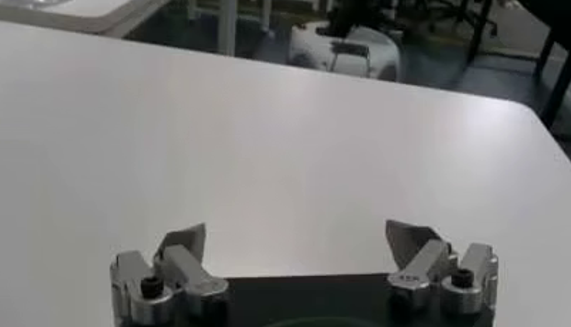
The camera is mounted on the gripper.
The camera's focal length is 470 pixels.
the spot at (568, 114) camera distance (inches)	103.5
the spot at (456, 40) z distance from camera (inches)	142.9
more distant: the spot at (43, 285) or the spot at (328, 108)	spot at (328, 108)
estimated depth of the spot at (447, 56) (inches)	128.7
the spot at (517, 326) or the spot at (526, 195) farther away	spot at (526, 195)
